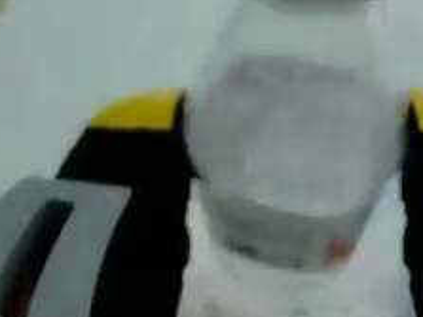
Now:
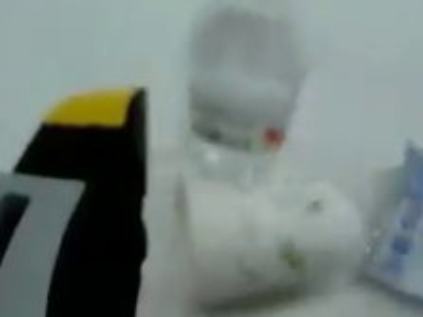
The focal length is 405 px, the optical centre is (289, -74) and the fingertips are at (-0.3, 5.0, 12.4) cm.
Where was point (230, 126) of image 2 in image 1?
[270, 242]
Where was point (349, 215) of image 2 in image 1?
out of view
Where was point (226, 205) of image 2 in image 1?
out of view
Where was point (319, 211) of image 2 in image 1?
out of view
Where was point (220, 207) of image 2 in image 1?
out of view
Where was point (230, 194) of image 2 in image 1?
out of view
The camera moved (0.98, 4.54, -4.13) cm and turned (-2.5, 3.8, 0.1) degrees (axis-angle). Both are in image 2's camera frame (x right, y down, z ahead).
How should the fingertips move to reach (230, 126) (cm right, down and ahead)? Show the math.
In image 1: (270, 242)
Lens distortion: too large to triangulate
Depth by eye ~ 16.4 cm
Right of the camera ~ -2.6 cm
Down from the camera ~ 9.0 cm
From the fingertips = (right, down, depth) - fingertips = (-2.6, 9.0, 16.4) - (-0.3, 5.0, 12.4) = (-2.3, 4.0, 4.0) cm
Would closing now pinch that exact spot? no
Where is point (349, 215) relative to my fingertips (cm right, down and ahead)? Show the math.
In image 1: out of view, so can't triangulate
Depth by eye ~ 16.1 cm
Right of the camera ~ 3.0 cm
Down from the camera ~ 14.3 cm
From the fingertips = (right, down, depth) - fingertips = (3.0, 14.3, 16.1) - (-0.3, 5.0, 12.4) = (3.3, 9.3, 3.7) cm
Would closing now pinch that exact spot? no
